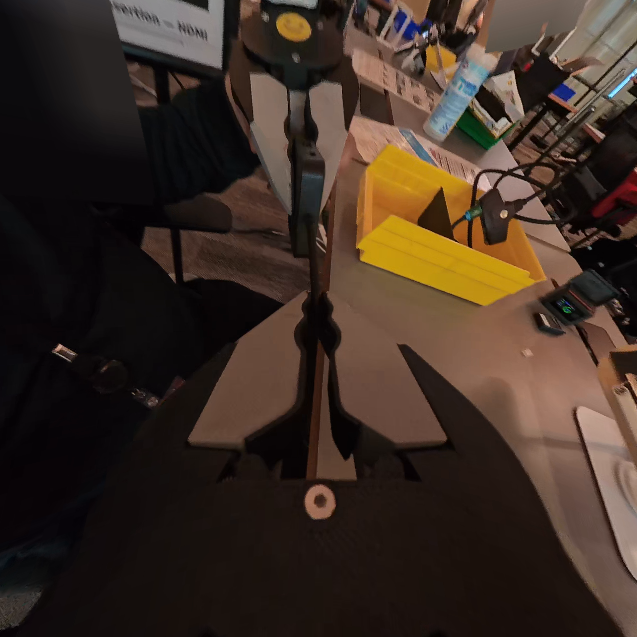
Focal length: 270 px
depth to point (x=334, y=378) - 0.08 m.
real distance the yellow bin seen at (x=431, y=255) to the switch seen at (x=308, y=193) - 0.31 m.
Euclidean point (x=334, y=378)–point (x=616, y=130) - 3.10 m.
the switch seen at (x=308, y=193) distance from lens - 0.15 m.
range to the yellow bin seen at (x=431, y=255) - 0.41 m.
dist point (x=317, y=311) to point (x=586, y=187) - 2.99 m.
